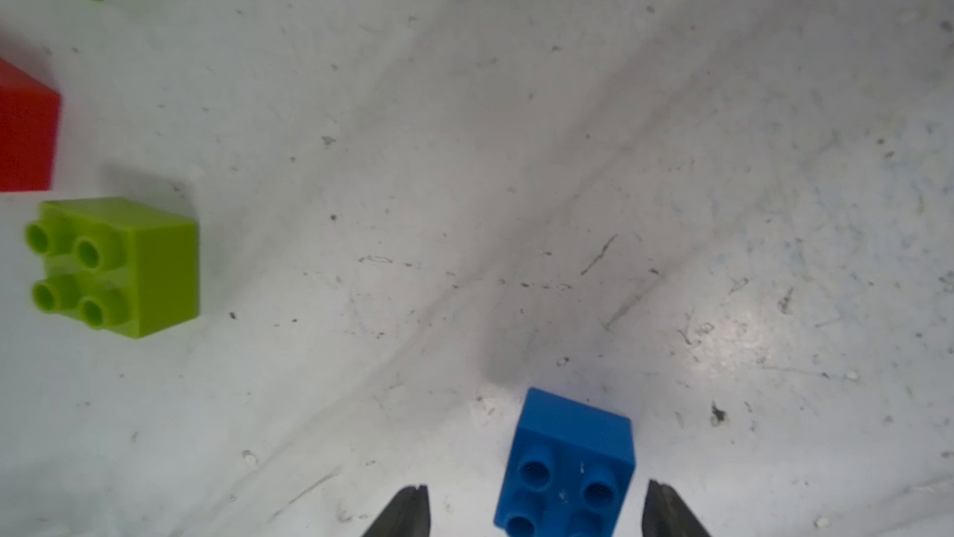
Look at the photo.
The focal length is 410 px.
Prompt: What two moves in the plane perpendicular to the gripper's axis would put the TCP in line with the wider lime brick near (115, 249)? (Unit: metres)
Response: 0.119 metres to the left and 0.043 metres up

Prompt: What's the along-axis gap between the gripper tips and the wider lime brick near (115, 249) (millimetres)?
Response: 41 millimetres

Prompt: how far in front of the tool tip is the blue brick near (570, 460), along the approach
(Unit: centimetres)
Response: 1.2 centimetres

